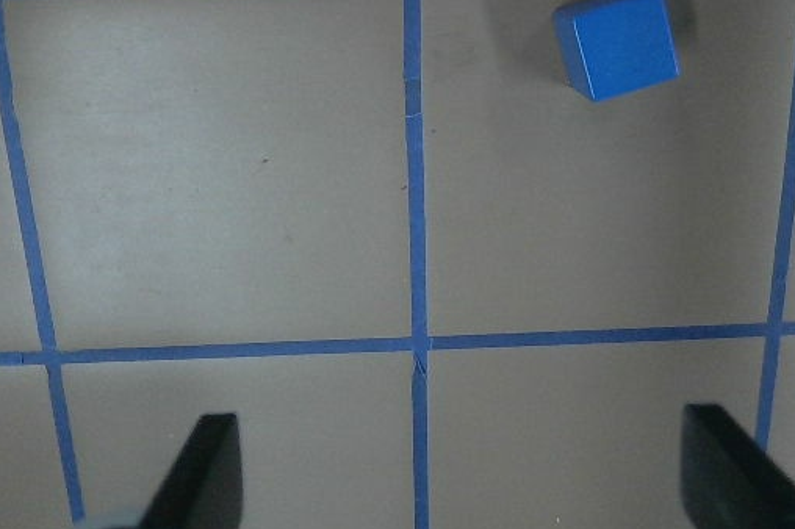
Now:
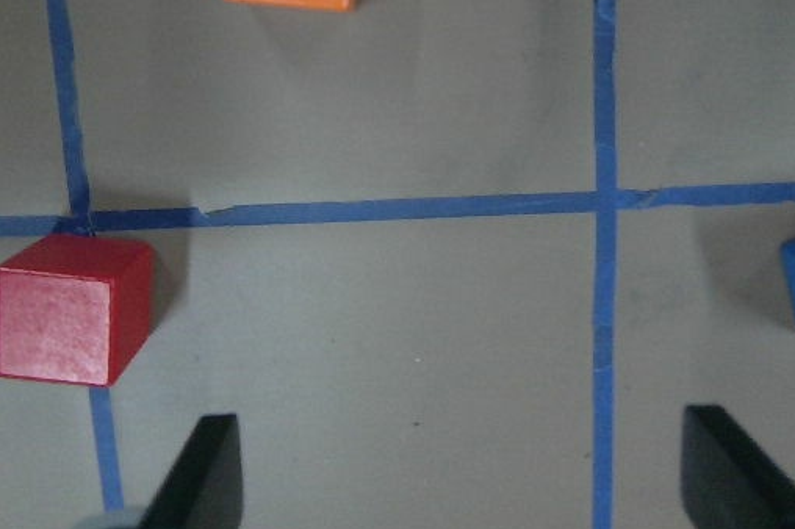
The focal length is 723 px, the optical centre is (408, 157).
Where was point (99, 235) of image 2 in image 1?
[4, 0]
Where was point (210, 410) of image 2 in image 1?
[101, 148]
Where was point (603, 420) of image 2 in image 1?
[416, 158]
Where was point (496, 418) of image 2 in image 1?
[330, 156]
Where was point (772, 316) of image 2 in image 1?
[548, 73]
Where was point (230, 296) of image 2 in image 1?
[112, 52]
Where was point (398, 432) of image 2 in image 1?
[252, 167]
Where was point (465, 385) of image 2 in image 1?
[304, 128]
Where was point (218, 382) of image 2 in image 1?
[106, 124]
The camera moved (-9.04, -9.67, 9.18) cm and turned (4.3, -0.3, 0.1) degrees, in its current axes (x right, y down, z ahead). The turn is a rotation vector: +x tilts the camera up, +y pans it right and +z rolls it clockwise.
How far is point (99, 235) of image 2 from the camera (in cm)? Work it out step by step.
Same point in image 1: (4, 0)
Lens distortion: small
Corrected for the turn = (4, 0) rotated by (-4.3, 0.3, -0.1) degrees = (14, 57)
Parallax in y = 57 − 235 = -178 px
Pixels from centre = 57 − 157 = -100 px
Depth = (focal length × move down − pixels from centre × move ahead) ÷ parallax = (723 × (-9.67) − (-100) × 9.18) ÷ (-178) = (-6991.41 − (-918)) ÷ (-178) = -6073.41 ÷ (-178) = 34.1 cm
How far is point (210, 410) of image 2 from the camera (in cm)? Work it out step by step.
Same point in image 1: (101, 148)
Lens distortion: small
Corrected for the turn = (101, 148) rotated by (-4.3, 0.3, -0.1) degrees = (105, 203)
Parallax in y = 203 − 410 = -207 px
Pixels from centre = 203 − 157 = 46 px
Depth = (focal length × move down − pixels from centre × move ahead) ÷ parallax = (723 × (-9.67) − 46 × 9.18) ÷ (-207) = (-6991.41 − 422.28) ÷ (-207) = -7413.69 ÷ (-207) = 35.8 cm
